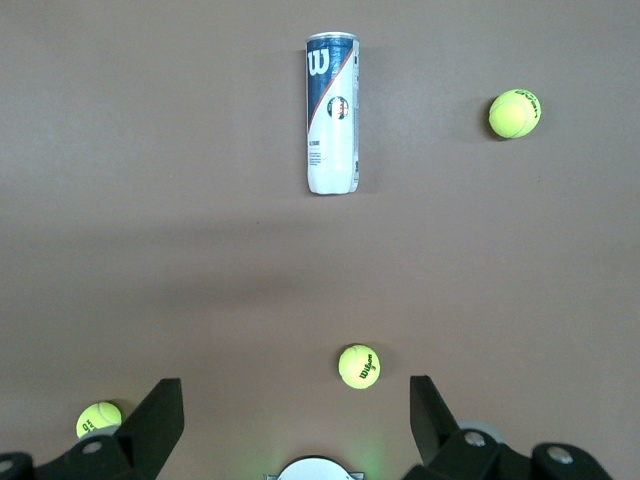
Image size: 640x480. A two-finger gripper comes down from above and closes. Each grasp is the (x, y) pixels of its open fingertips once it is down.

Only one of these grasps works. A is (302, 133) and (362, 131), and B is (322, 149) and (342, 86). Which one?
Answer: A

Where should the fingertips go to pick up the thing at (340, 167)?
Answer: [[300, 118], [363, 118]]

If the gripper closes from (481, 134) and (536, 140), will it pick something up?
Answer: No

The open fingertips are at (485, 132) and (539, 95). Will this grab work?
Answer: Yes

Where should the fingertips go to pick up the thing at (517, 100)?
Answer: [[508, 84], [515, 144]]

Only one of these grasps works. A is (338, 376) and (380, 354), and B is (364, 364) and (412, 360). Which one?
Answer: A

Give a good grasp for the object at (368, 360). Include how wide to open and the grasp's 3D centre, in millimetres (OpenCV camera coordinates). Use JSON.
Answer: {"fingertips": [[332, 368], [384, 360]], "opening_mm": 87, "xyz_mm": [60, 204, 640]}

